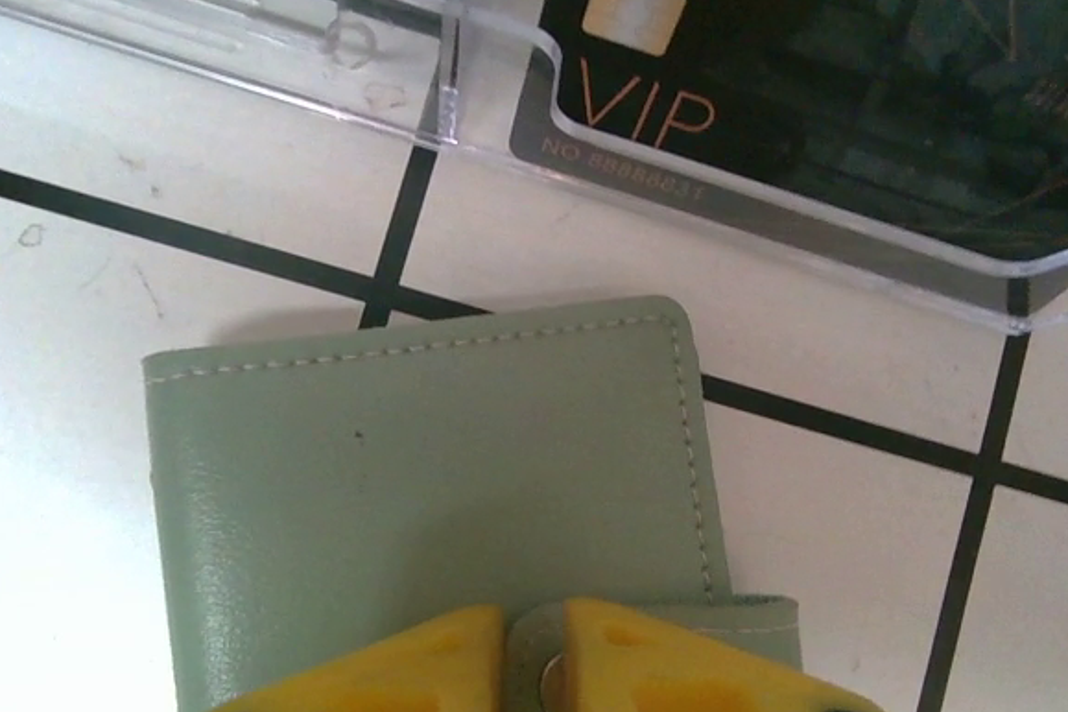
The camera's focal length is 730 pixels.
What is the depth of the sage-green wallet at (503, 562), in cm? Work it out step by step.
Real span: about 7.4 cm
Edges: (168, 601), (722, 537)
Span in the image = sqrt((722 - 168)^2 + (601 - 537)^2) = 558 px
Depth = focal length * real span / span in the image = 730 * 7.4 / 558 = 9.7 cm
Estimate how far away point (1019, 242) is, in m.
0.10
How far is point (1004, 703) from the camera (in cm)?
11.5
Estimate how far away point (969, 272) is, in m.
0.11
